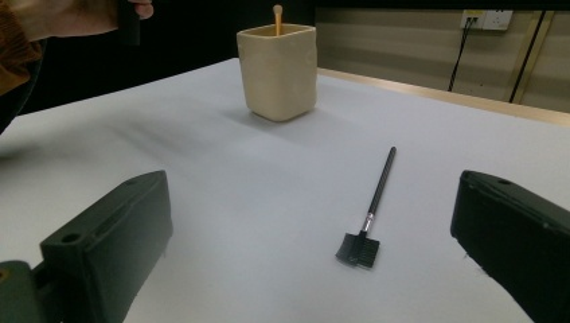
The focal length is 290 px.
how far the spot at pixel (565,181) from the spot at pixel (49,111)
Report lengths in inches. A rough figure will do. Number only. 28
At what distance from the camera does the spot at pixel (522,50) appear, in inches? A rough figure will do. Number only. 45
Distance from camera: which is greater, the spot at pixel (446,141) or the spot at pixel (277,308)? spot at pixel (446,141)
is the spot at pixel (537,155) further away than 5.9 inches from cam yes
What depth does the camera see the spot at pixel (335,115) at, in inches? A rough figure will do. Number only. 16
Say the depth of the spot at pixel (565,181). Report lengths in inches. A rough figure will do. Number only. 10
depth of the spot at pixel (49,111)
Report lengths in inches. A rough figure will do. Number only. 20
